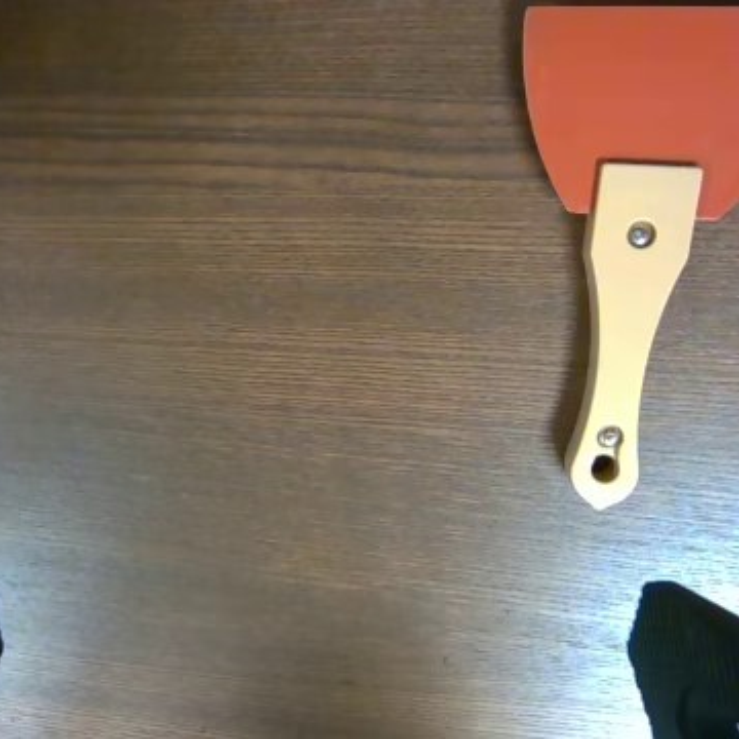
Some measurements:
Measured against the claw, the orange scraper at x=668, y=89 lies right.
The remaining forward travel before the fingers are even with the orange scraper at x=668, y=89 is 181 millimetres.
Per the wrist feed, pointing the jaws at the orange scraper at x=668, y=89 needs a move up.
